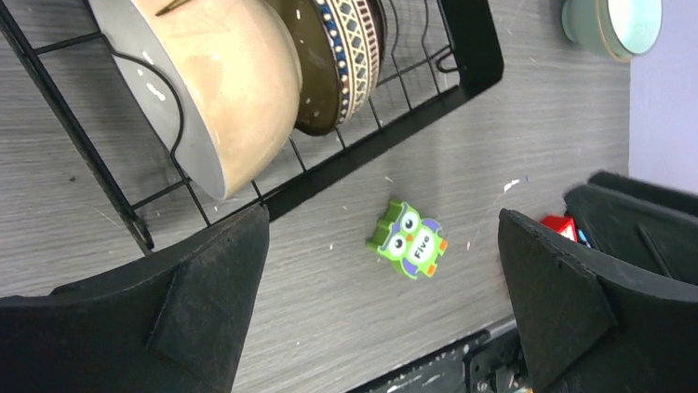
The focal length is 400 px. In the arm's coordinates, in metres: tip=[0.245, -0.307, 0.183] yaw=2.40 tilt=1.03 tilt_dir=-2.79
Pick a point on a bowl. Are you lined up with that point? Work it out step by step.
Bowl: pixel (179, 16)
Spot straight below the gripper: (241, 195)
Error right in the image: about -0.060 m
Error up in the image: about 0.075 m
Image right, in the arm's axes = (cos(yaw), sin(yaw)) = (cos(2.40), sin(2.40)) = (-0.737, 0.675)
Image up, in the arm's axes = (-sin(yaw), cos(yaw)) = (-0.675, -0.737)
Move = error right * image right + error up * image up = -0.060 * (-0.737, 0.675) + 0.075 * (-0.675, -0.737) = (-0.006, -0.096) m
New position = tip + move = (0.245, -0.307) + (-0.006, -0.096) = (0.239, -0.403) m
Length of the move = sqrt((-0.006)^2 + (-0.096)^2) = 0.096 m
Lined up (within 0.02 m)? 0.096 >= 0.02, so no
